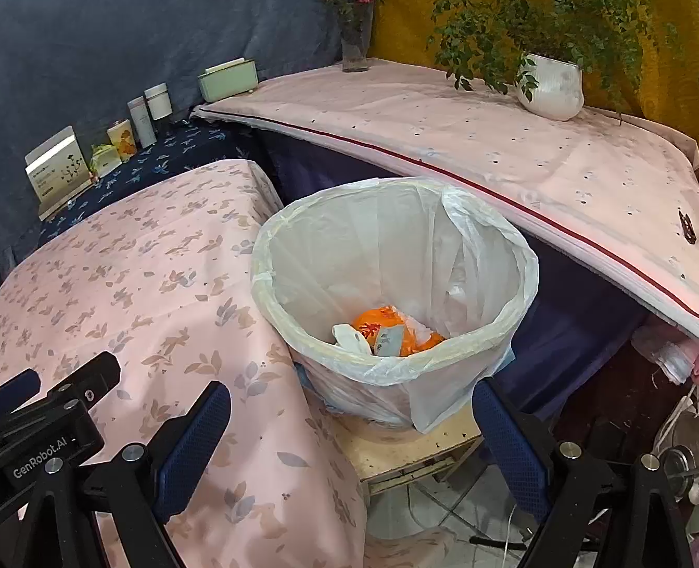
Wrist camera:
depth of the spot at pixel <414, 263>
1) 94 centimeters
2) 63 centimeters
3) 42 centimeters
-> 3) 42 centimeters
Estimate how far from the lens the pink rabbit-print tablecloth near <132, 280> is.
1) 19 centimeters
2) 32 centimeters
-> 2) 32 centimeters
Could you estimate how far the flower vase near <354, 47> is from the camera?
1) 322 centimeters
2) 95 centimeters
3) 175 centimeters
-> 2) 95 centimeters
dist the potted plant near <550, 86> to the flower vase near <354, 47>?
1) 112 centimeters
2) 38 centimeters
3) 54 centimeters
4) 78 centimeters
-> 4) 78 centimeters
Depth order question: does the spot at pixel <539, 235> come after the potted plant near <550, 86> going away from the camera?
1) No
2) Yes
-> 1) No
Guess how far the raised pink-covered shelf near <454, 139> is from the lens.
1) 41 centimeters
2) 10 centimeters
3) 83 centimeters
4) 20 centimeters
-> 1) 41 centimeters
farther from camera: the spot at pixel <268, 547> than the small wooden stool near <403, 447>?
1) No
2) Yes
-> 1) No
